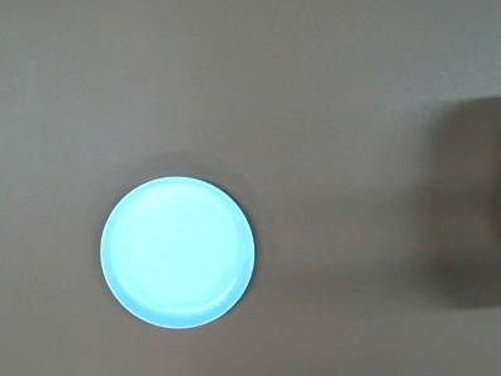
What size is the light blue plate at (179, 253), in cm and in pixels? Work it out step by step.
Real span ≈ 18.5 cm
Opposite edges: (108, 218), (245, 286)
Span in pixels = √((245 − 108)² + (286 − 218)²) = 153 px
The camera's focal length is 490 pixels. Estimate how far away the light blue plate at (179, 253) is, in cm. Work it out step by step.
Distance from the camera = focal length × real span / span in pixels = 490 × 18.5 / 153 = 59.2 cm
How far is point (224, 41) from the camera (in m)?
0.567
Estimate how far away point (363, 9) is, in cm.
56.0
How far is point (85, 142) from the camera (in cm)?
58.7
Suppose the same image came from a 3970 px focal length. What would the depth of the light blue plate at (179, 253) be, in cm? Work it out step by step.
Distance from the camera = focal length × real span / span in pixels = 3970 × 18.5 / 153 = 480.0 cm
